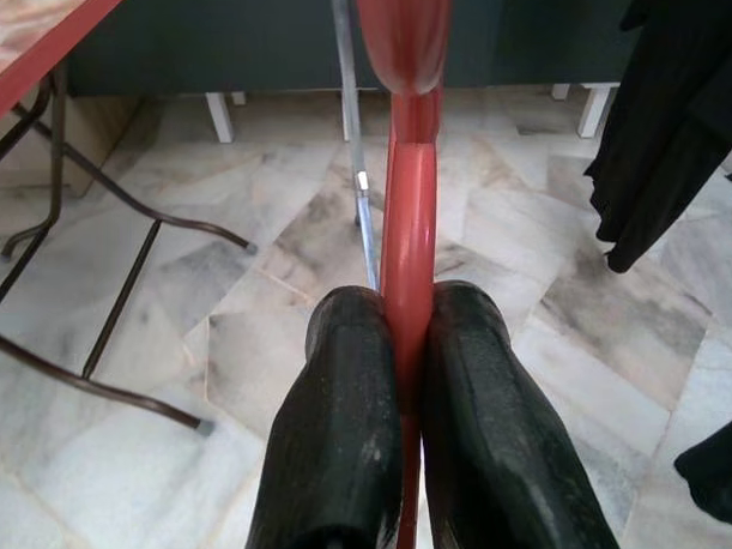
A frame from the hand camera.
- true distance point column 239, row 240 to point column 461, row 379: 1.05 m.
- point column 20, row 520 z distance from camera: 0.75 m.
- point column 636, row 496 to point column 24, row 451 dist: 1.02 m.
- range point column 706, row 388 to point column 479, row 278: 0.46 m.
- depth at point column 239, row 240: 1.07 m.
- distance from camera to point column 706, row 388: 0.89 m.
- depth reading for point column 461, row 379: 0.07 m.
